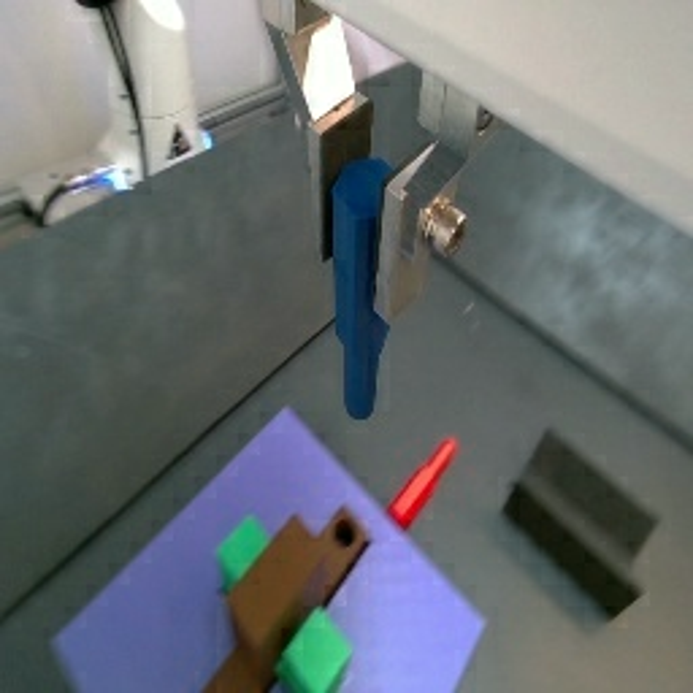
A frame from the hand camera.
> Is the camera more than 200 millimeters away from the spot at pixel column 396, row 540? Answer yes or no.
yes
> Which one is closer up, the spot at pixel column 412, row 393 or the spot at pixel column 277, row 429?
the spot at pixel column 277, row 429
> How long would a straight line from the spot at pixel column 285, row 288 to the spot at pixel column 366, row 531 be?
about 260 millimeters
> Based on this photo, what's the distance between the spot at pixel column 564, row 193 and the spot at pixel column 71, row 247?
about 619 millimeters
> Identify the one closer to the camera: the spot at pixel column 564, row 193 or the spot at pixel column 71, row 247.
the spot at pixel column 71, row 247
